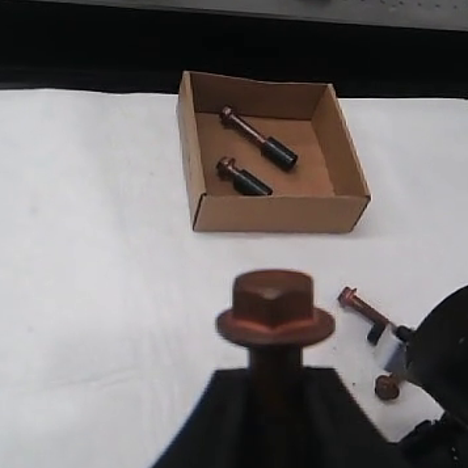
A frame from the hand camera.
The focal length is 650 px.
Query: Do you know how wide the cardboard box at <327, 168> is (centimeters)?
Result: 15.9 centimeters
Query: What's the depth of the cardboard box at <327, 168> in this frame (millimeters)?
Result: 638 millimeters
